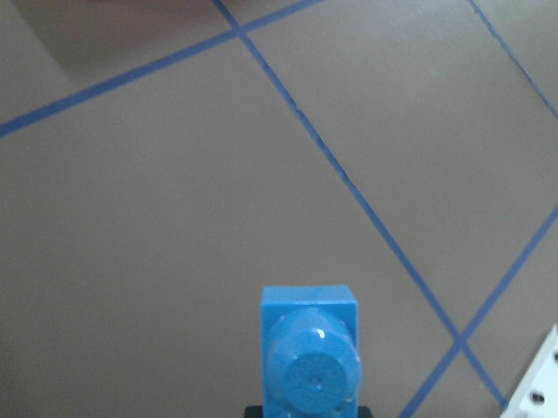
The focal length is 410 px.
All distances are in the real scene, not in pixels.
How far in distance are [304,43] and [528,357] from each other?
436 millimetres

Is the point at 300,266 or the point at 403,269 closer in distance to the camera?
the point at 300,266

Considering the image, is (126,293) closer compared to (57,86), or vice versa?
(126,293)

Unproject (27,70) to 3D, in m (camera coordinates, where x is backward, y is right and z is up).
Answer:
(-0.340, -0.212, 0.119)

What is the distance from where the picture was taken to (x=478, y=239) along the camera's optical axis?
47.5 centimetres

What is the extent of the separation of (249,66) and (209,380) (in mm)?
306

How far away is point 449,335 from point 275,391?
13.64 inches

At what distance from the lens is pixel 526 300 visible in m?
0.47

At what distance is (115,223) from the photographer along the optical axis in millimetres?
331

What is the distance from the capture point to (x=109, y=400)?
294mm

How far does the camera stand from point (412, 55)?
526mm

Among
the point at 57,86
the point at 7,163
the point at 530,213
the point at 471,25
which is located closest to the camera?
the point at 7,163

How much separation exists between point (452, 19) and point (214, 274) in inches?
19.91

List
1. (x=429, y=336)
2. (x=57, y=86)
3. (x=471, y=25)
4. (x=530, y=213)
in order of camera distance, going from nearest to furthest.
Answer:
(x=57, y=86) < (x=429, y=336) < (x=530, y=213) < (x=471, y=25)

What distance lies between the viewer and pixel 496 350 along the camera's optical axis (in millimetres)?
438

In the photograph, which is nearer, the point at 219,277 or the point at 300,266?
the point at 219,277

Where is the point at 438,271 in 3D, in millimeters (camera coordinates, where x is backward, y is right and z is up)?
(-440, 172, -65)

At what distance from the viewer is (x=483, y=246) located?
0.47 meters

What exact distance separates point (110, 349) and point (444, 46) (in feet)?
1.79

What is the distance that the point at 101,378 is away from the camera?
296mm

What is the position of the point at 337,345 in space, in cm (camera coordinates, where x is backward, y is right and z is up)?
(-13.3, 1.9, -4.4)

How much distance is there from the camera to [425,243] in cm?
44.4

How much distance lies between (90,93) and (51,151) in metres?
0.06
